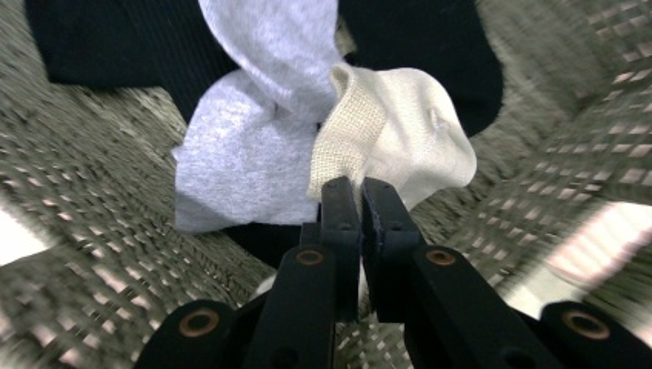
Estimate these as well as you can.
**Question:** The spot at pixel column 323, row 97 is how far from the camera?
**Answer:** approximately 0.167 m

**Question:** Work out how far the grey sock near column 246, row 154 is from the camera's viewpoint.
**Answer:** approximately 0.166 m

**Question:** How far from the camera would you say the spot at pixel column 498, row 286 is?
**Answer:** approximately 0.145 m

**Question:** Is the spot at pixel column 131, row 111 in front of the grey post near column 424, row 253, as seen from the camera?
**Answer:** can't see any grey post

